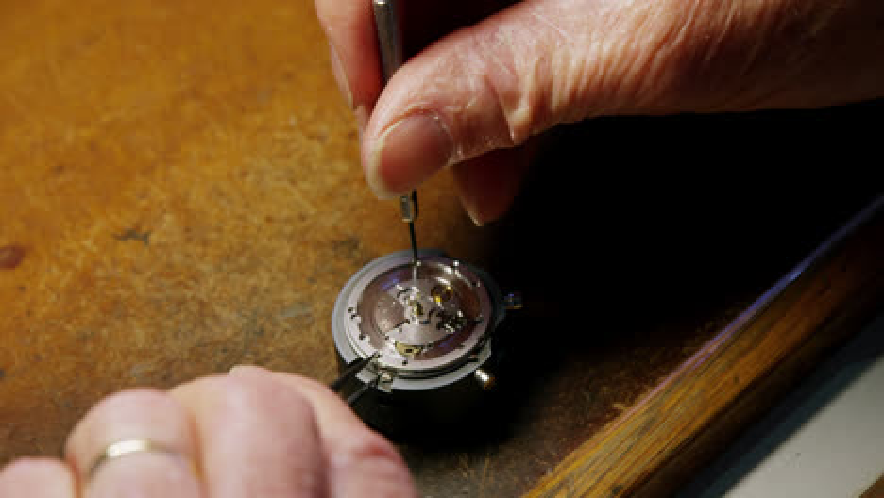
[request] Estimate how far from the lens the gold wedding ring at (135, 449) is. Measure in m. No need to be exact. Answer in JSON.
[reply] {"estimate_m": 0.23}
[request] What's the depth to the spot at (561, 383)? Measure in m. No need to be exact. Answer in JSON.
[reply] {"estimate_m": 0.33}
[request] Where along the depth axis is the spot at (565, 44), counting from the camera? Measure in m. No need to be exact. Answer in JSON.
[reply] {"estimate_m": 0.32}
[request] How far apart are the gold wedding ring at (135, 449) and the spot at (565, 44) in real space, point to point? Measure in m. No need to be exact. Answer in JSON.
[reply] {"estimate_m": 0.16}
